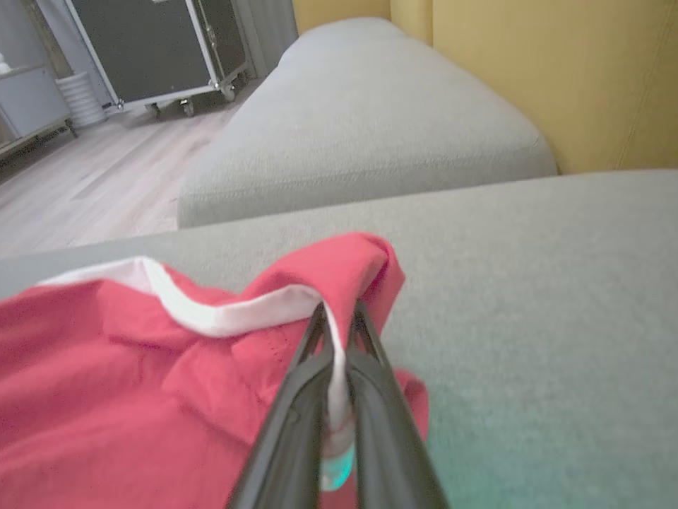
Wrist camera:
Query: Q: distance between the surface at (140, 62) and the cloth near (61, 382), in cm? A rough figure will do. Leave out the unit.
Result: 263
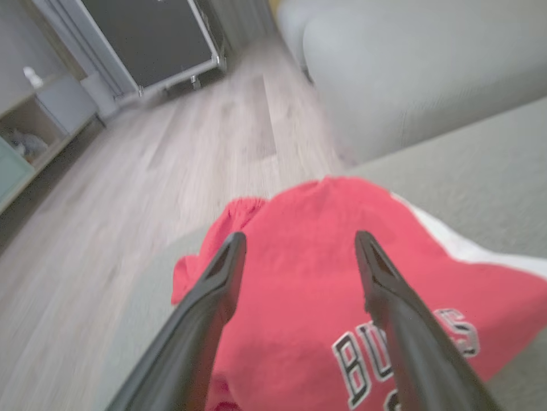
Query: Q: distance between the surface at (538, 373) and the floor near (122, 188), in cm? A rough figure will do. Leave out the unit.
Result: 166
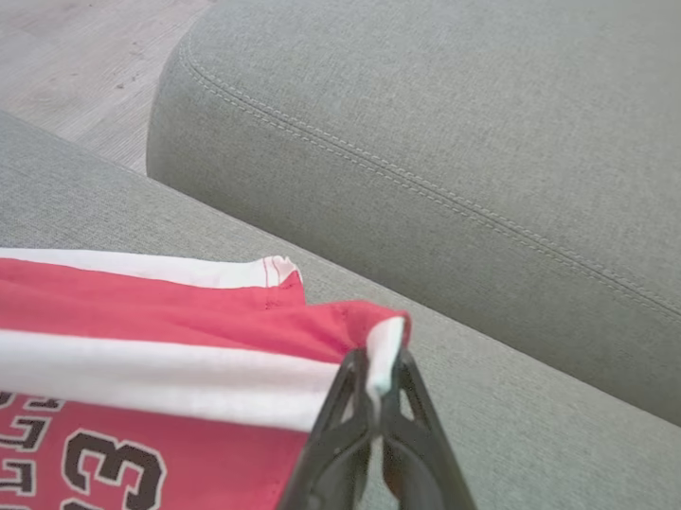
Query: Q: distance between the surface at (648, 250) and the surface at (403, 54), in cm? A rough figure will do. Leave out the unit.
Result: 23
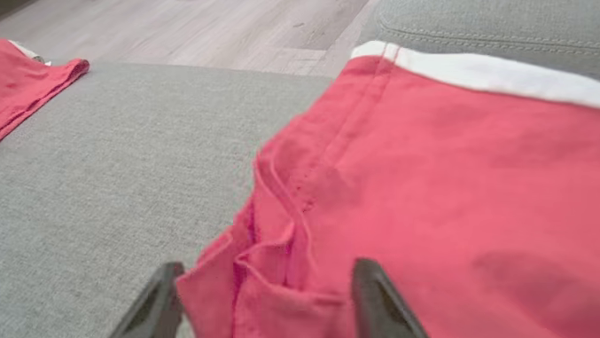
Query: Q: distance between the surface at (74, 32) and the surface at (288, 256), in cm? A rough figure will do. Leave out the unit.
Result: 176
